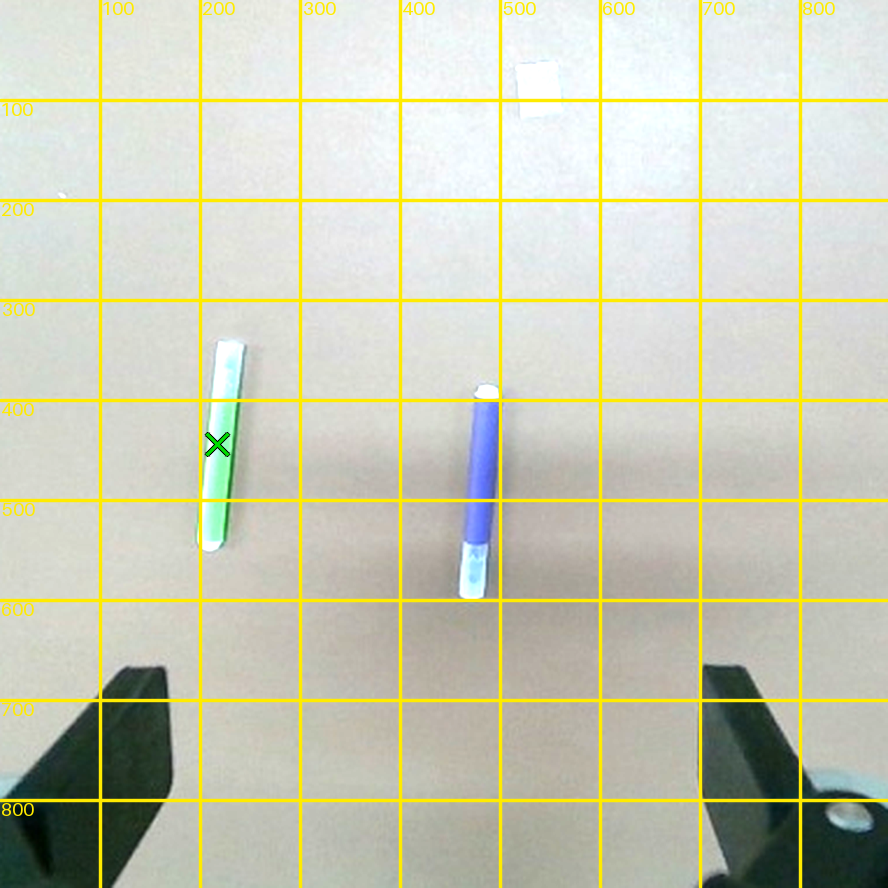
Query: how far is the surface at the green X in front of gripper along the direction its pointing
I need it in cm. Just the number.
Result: 39
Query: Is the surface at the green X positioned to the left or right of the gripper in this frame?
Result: left
